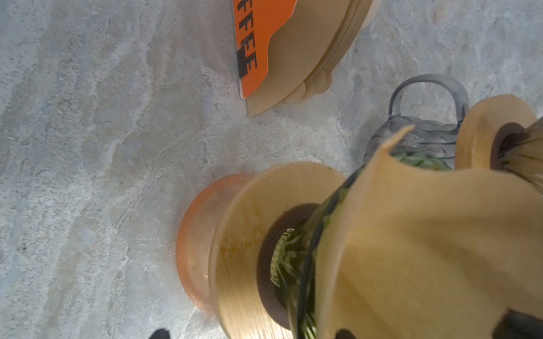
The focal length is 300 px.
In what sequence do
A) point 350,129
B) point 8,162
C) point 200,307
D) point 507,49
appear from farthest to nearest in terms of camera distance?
point 507,49 → point 350,129 → point 200,307 → point 8,162

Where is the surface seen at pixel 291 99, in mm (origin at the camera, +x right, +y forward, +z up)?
(15, 242, 52)

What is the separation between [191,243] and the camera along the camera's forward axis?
0.699 ft

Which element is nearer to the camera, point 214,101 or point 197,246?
point 197,246

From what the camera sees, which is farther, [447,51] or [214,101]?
[447,51]

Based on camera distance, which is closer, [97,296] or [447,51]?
[97,296]

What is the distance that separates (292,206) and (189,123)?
0.389 ft

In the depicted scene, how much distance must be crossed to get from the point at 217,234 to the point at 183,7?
0.179 m

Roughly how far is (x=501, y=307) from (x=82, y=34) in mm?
258

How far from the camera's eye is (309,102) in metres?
0.282

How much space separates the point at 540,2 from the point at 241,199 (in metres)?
0.608

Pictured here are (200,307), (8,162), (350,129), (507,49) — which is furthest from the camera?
(507,49)

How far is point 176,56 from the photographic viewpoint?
22.7 centimetres

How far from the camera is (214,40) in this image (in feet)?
0.792

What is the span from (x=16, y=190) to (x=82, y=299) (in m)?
0.077

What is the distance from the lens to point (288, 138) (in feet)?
0.885

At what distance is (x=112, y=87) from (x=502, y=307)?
0.233 meters

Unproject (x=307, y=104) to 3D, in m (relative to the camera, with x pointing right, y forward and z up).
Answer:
(0.032, 0.281, 0.056)

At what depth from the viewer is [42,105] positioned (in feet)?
0.609

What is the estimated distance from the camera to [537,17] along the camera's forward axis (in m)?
0.484

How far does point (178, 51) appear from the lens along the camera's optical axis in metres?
0.228

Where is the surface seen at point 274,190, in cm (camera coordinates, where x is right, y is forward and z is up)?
(0.1, 14.7, -1.0)

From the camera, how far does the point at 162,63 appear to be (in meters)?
0.222
